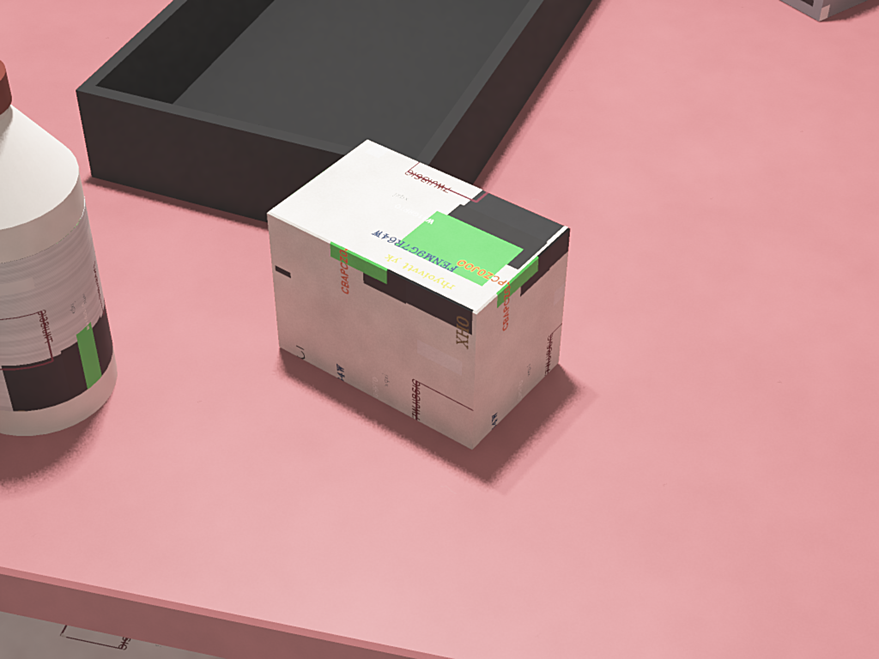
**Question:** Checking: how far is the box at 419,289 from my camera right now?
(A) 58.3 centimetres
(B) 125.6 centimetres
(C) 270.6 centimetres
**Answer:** (A) 58.3 centimetres

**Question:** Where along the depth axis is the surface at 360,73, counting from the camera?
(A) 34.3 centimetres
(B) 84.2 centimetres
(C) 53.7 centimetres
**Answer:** (B) 84.2 centimetres

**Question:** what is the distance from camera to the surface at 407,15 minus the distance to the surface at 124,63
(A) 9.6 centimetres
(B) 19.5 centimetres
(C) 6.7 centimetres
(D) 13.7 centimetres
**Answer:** (D) 13.7 centimetres

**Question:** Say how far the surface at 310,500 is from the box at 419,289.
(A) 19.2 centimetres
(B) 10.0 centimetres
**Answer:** (B) 10.0 centimetres

